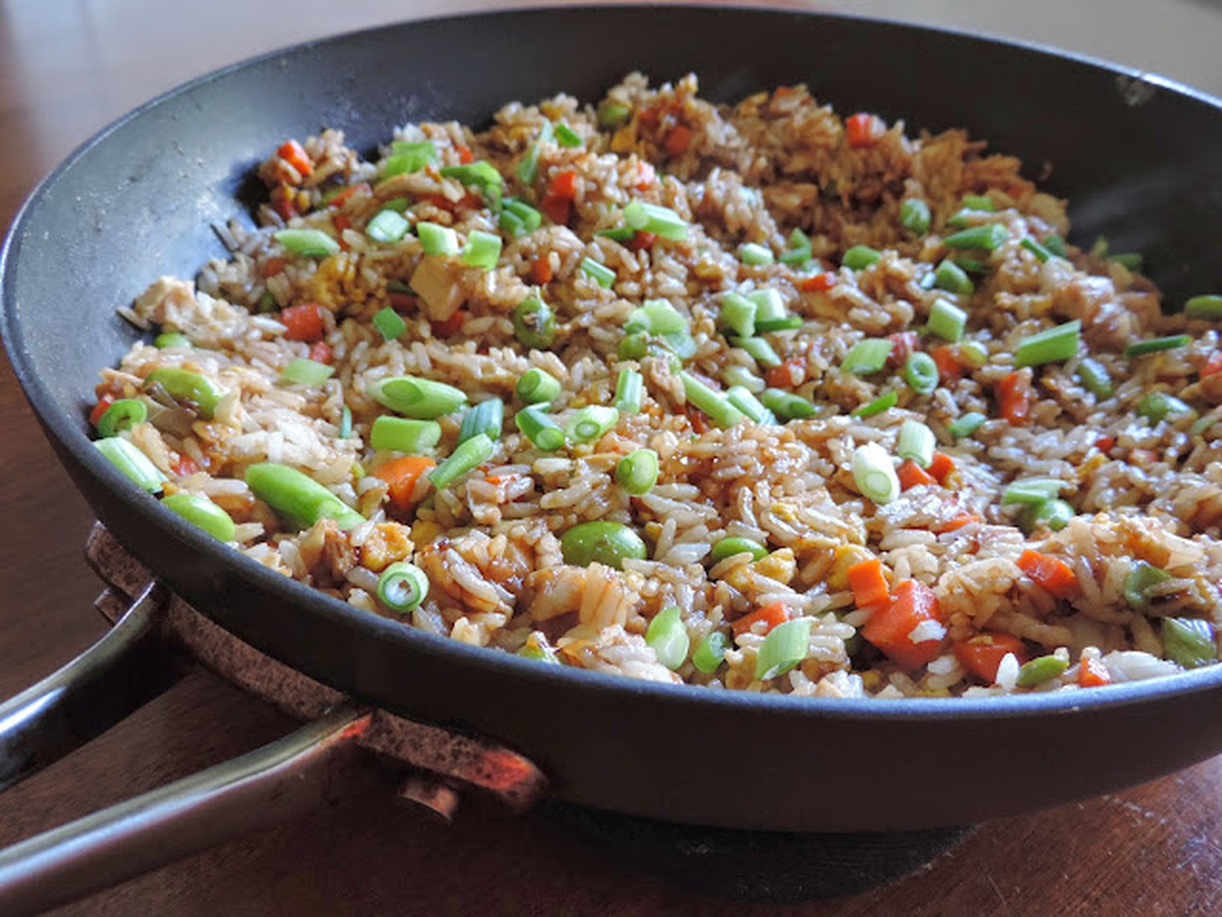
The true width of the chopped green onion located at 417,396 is 0.8 cm.
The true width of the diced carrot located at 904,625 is 1.3 cm.
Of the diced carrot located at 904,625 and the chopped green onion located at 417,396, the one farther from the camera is the chopped green onion.
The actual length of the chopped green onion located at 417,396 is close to 1.9 cm.
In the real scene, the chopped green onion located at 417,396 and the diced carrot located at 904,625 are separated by 10.9 cm, point to point.
